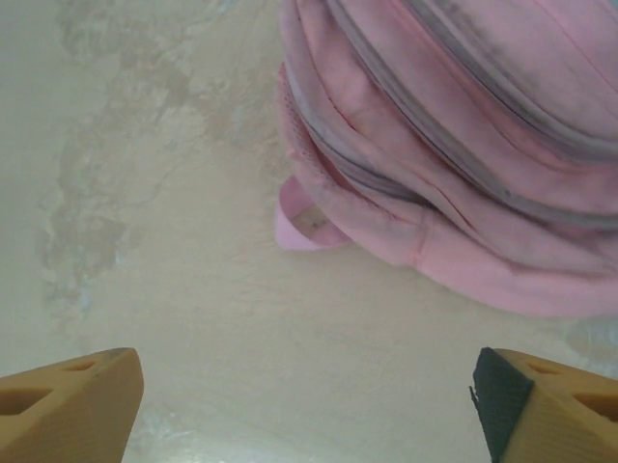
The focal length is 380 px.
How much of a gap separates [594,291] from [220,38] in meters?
0.296

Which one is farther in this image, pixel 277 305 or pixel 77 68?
pixel 77 68

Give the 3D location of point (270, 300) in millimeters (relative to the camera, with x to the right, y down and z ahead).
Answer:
(-24, 47, 252)

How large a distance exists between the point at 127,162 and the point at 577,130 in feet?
0.966

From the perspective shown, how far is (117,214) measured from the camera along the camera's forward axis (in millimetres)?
298

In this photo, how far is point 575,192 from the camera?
0.572ft

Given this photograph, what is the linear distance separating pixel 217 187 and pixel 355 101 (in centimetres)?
12.2

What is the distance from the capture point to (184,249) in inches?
10.87

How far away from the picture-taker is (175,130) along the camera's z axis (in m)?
0.294

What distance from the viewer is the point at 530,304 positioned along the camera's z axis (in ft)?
0.629

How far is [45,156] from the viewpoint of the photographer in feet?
1.080

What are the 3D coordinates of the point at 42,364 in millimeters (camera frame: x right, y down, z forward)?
(-207, 106, 296)

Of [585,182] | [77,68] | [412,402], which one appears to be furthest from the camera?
[77,68]

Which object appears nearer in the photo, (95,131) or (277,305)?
(277,305)

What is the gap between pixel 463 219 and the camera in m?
0.182

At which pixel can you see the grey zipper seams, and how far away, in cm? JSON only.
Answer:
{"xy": [435, 126], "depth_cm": 19.1}

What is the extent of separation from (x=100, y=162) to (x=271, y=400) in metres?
0.231

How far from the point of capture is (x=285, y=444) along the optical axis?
0.235 meters
